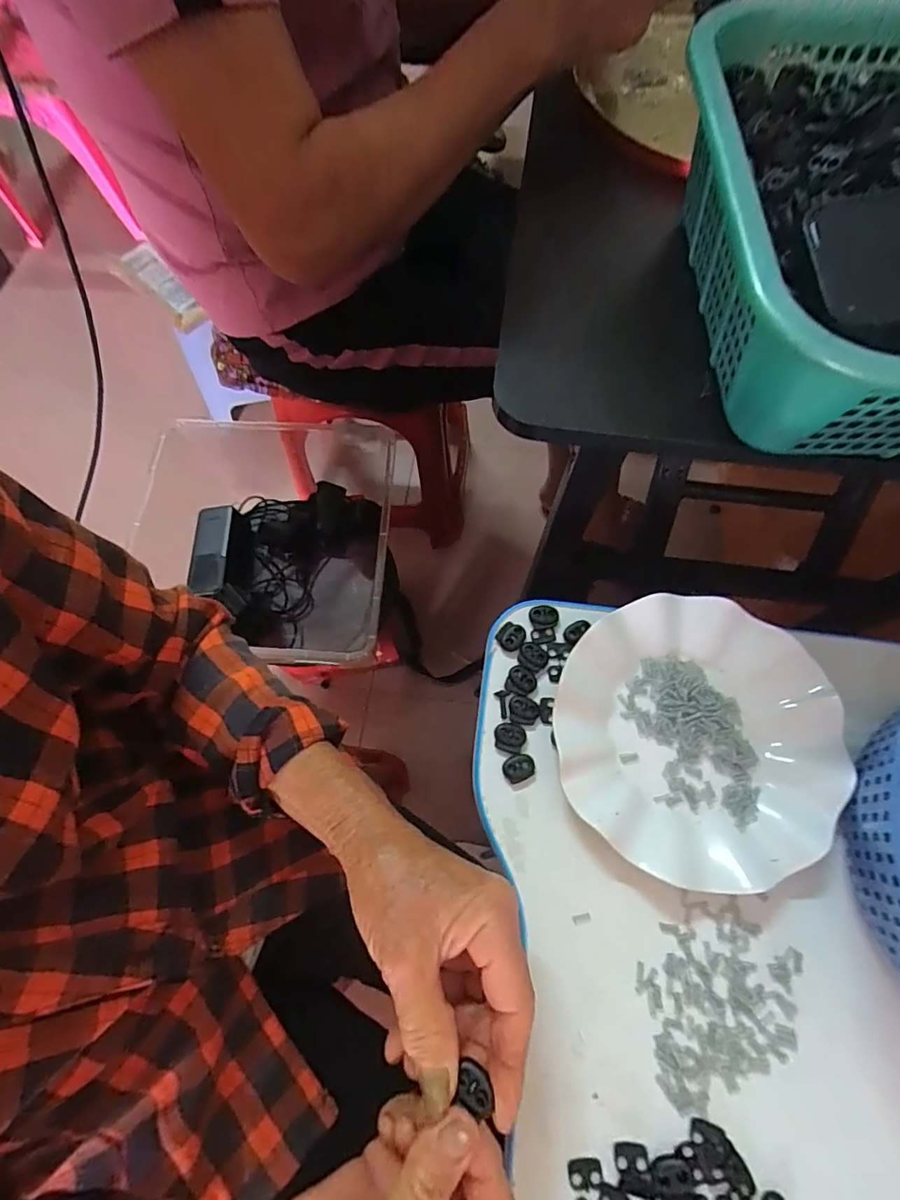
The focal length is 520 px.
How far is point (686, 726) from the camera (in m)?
0.34
